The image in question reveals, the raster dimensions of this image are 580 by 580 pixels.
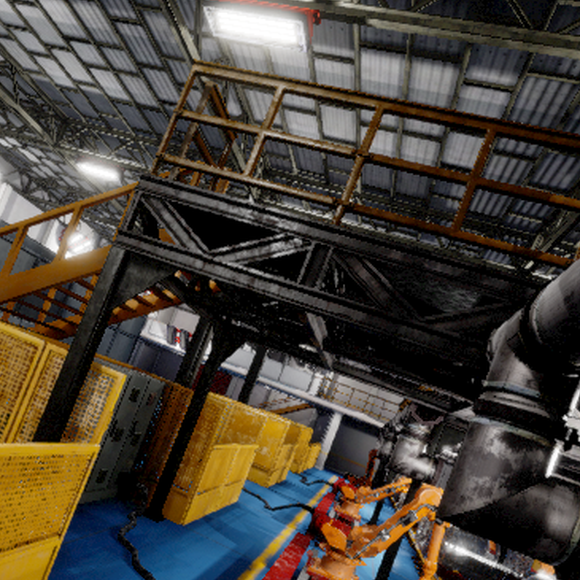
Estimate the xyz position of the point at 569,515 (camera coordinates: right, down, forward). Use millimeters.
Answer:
(1499, 1235, 2774)

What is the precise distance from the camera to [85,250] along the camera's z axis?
1282 inches

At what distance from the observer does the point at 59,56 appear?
46.8 feet

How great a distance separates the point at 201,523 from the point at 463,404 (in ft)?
16.6

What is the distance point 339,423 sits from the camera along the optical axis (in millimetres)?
31619

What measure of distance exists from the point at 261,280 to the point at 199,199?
3.45 feet

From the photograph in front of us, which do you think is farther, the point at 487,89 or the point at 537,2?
the point at 487,89

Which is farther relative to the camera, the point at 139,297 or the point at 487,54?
the point at 487,54

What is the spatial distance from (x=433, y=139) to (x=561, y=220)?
10.8 feet

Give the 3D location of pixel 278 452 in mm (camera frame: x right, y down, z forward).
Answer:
(-396, 5317, 15991)

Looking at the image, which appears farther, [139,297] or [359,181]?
[359,181]

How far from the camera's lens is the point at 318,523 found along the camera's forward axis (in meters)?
7.35

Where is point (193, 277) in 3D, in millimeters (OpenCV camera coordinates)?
(-1364, -140, 7009)

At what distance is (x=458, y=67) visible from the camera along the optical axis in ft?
32.7

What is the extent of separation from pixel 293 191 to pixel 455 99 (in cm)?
683

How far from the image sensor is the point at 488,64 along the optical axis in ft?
31.8

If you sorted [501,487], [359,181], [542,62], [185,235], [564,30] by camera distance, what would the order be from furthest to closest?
[359,181], [542,62], [564,30], [185,235], [501,487]

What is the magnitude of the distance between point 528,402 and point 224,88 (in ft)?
34.9

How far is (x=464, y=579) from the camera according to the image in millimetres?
11508

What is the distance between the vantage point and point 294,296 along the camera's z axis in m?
4.63

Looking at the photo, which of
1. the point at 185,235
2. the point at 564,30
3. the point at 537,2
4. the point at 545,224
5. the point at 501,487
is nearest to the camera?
the point at 501,487

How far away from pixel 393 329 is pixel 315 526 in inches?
173

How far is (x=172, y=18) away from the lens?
9308mm
